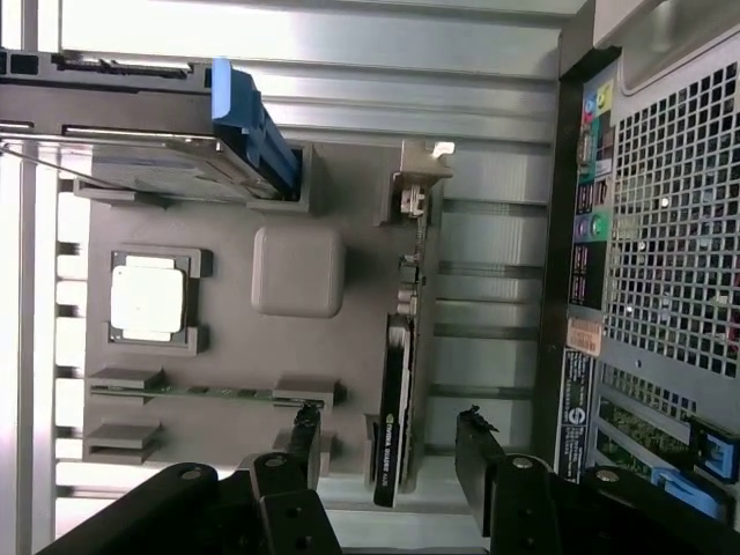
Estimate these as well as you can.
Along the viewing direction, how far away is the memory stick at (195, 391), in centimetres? 26.9 cm
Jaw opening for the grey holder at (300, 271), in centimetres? 3.0 cm
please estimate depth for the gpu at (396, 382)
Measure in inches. 8.4 in
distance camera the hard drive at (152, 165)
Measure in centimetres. 17.1 cm
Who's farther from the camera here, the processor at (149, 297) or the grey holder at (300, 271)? the processor
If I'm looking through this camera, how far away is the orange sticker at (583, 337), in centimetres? 25.8 cm
